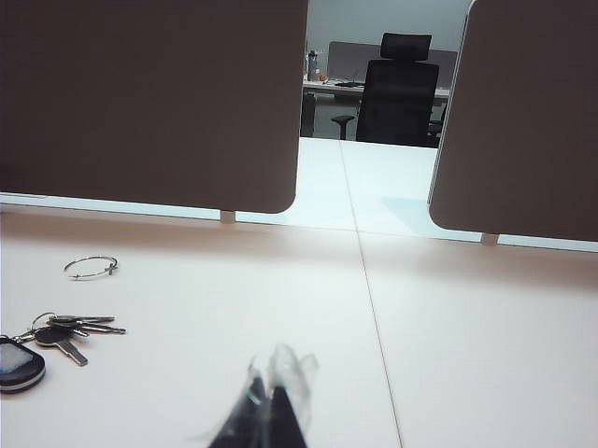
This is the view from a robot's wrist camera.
[request] Camera distance of the table at pixel (467, 356)?
[reply] Estimated at 397mm.
[request] What's the depth of pixel (378, 164) in this frame?
[reply] It's about 1070mm away.
[request] How far is pixel (327, 56) from where the picture was taken?
[reply] The camera is 3557mm from pixel (327, 56).
[request] Please tell me the depth of pixel (18, 372) as seen from the camera.
[reply] I'd estimate 324mm.
[request] Work out how far pixel (86, 366) is from the camera's viewpoint.
[reply] The camera is 352mm from pixel (86, 366).
